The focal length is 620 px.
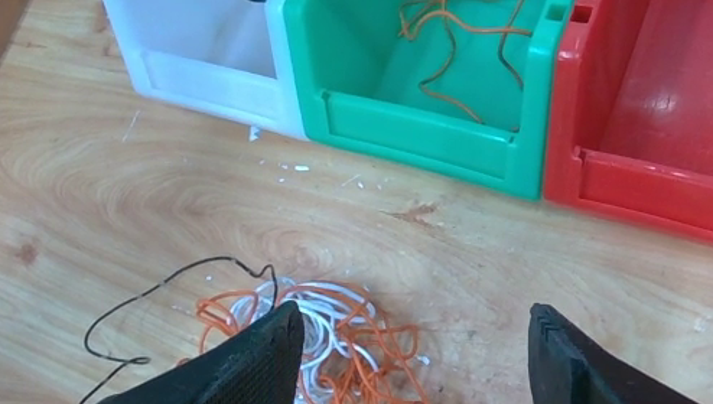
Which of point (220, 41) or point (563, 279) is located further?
point (220, 41)

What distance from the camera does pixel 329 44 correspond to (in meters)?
0.29

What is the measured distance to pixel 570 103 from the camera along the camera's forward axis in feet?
0.72

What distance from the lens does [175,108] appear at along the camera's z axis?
15.81 inches

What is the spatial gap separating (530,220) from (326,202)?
0.11 m

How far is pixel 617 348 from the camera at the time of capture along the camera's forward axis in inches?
9.76

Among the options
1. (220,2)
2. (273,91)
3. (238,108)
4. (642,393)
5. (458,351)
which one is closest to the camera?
(642,393)

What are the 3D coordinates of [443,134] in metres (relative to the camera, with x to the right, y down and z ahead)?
(0.038, -0.029, 0.265)

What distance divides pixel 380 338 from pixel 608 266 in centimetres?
10.5

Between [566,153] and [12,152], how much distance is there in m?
0.38

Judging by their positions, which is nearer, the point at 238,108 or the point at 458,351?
the point at 458,351

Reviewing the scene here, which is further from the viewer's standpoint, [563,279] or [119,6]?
[119,6]

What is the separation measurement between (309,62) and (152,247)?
16.0cm

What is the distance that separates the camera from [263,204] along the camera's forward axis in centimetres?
35.1

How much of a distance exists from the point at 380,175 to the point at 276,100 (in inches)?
2.47

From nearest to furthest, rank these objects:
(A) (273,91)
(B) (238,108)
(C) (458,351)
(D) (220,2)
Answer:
(C) (458,351), (A) (273,91), (B) (238,108), (D) (220,2)

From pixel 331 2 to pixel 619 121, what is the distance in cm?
14.1

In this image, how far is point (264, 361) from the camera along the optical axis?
0.382 ft

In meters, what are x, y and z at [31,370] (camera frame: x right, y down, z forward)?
(-0.191, 0.101, 0.390)

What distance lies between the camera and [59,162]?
43.2cm

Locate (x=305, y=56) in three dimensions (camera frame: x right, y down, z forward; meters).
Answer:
(-0.021, -0.064, 0.284)

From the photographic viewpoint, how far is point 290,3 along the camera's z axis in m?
0.27

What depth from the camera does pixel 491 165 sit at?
0.846 feet
